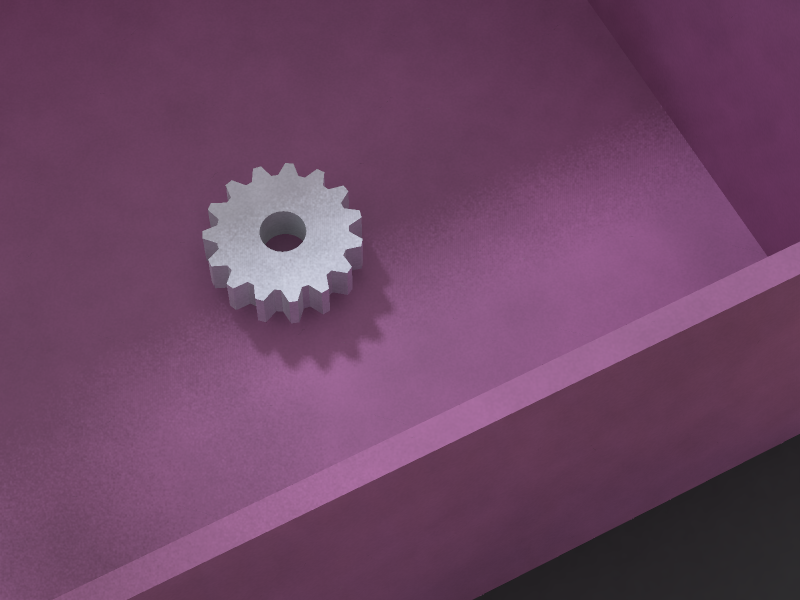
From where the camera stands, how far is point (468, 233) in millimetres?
552

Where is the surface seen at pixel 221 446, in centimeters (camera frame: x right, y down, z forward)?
(-5.0, 4.1, 52.0)

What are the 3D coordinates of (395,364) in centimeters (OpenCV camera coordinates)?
(-0.1, 1.9, 53.2)

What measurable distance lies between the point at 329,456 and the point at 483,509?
0.284 ft

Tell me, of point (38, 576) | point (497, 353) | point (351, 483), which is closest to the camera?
point (351, 483)

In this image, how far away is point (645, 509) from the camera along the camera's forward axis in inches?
20.17

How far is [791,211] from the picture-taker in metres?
0.52

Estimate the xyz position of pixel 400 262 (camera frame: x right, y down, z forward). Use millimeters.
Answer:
(0, -11, 548)

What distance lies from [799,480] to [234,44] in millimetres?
221

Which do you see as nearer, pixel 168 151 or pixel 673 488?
pixel 673 488

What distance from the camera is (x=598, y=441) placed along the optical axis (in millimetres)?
442

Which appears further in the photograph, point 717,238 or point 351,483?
point 717,238

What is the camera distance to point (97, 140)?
22.32 inches

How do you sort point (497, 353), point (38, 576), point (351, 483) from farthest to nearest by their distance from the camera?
1. point (497, 353)
2. point (38, 576)
3. point (351, 483)

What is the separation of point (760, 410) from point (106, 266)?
0.20m

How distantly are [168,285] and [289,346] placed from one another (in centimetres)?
4.1

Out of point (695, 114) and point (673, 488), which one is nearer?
point (673, 488)

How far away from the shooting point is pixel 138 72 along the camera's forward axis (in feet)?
1.90

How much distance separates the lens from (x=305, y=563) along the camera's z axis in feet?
1.35

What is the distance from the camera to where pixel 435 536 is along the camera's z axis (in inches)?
17.37

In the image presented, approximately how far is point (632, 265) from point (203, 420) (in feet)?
0.44

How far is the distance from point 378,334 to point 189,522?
0.08 meters

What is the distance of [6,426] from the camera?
0.52 m
